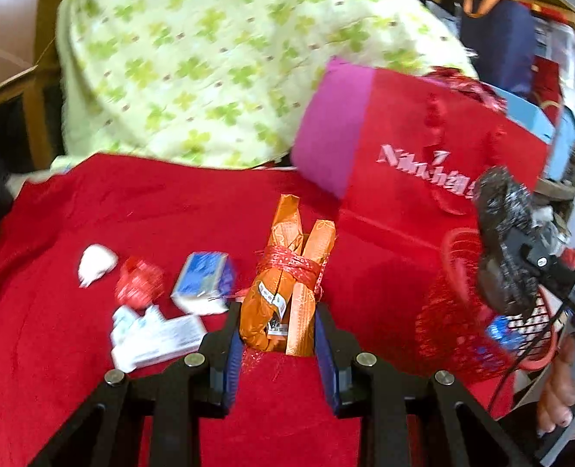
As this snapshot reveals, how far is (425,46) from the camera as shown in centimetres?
50.6

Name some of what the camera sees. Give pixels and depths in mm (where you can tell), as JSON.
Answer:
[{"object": "red bag", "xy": [450, 152], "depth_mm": 379}, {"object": "floral quilt", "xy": [212, 53], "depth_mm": 793}, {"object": "red blanket", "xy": [38, 334]}]

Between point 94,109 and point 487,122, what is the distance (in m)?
1.168

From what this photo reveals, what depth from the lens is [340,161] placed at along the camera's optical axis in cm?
59.7

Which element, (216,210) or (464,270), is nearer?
(464,270)

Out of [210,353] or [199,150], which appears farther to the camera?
[199,150]

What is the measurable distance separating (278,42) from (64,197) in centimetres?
85.2

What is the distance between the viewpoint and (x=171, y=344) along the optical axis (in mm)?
276

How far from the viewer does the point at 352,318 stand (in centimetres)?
36.3

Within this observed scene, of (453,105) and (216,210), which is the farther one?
(216,210)

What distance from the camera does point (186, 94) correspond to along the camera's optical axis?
0.819 m

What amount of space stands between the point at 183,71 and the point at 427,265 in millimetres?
971

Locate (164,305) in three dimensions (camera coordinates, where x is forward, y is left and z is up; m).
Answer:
(0.343, 0.175, -0.103)

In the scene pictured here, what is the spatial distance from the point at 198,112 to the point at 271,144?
11.52 inches

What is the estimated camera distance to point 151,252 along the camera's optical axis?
0.431m

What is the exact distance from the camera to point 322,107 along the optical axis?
64.2cm

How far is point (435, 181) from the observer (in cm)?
41.4

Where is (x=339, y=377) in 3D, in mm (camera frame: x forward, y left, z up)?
(72, -16, -44)
